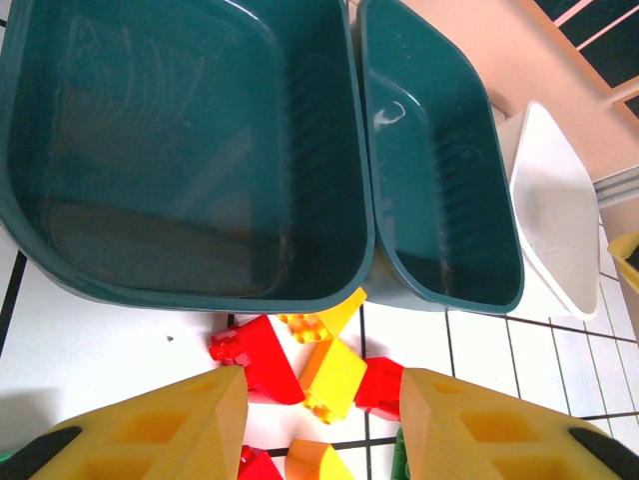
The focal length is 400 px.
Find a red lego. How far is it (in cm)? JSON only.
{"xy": [250, 345], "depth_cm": 19.0}
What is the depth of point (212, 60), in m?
0.260
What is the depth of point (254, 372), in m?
0.187
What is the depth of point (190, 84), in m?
0.245
